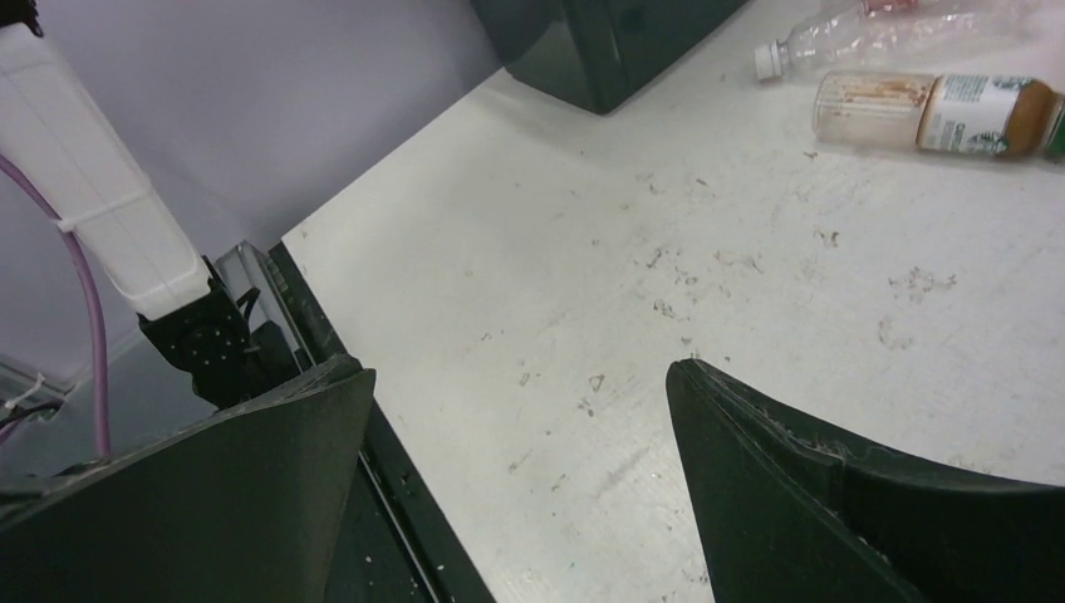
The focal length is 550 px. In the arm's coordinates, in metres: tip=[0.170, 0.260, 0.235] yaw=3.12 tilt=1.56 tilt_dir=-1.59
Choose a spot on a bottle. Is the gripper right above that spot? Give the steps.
Bottle: pixel (956, 113)
Going straight down, the gripper lands at: (670, 568)
Gap right in the image ~ 0.255 m
Gap up in the image ~ 0.264 m
Image right, in the arm's axes = (cos(yaw), sin(yaw)) = (cos(3.12), sin(3.12)) = (-1.000, 0.022)
Image up, in the arm's axes = (-sin(yaw), cos(yaw)) = (-0.022, -1.000)
Move = gap right * image right + gap up * image up = 0.255 * (-1.000, 0.022) + 0.264 * (-0.022, -1.000) = (-0.261, -0.258) m
Goal = tip + move = (0.170, 0.260) + (-0.261, -0.258) = (-0.091, 0.002) m
Distance to move = sqrt((-0.261)**2 + (-0.258)**2) = 0.367 m
Lined up (within 0.02 m)? 0.367 >= 0.02, so no
